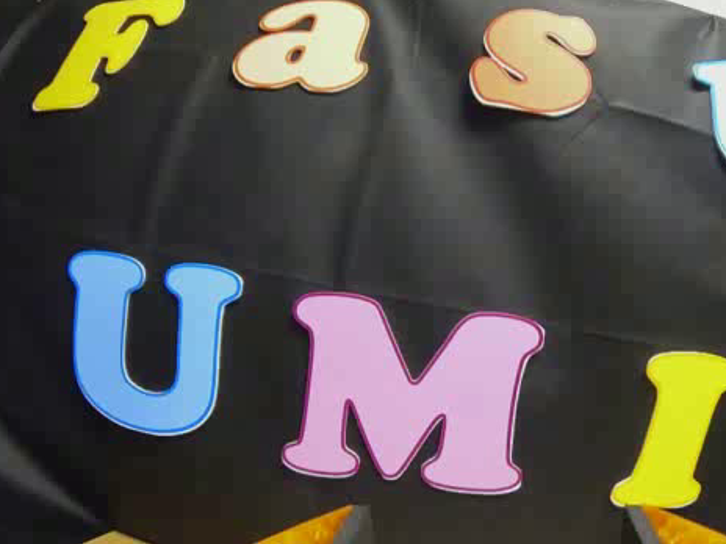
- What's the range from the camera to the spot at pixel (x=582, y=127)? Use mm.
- 636 millimeters
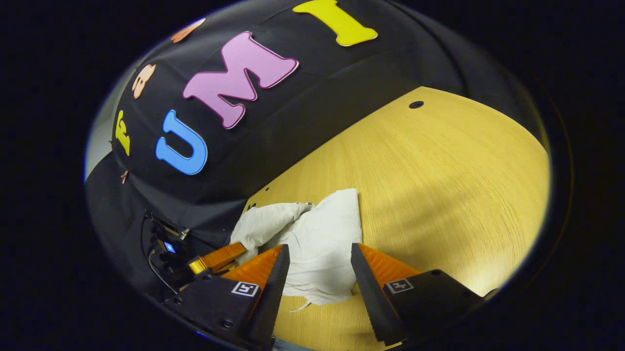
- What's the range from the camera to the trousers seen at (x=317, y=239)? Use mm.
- 282 millimeters
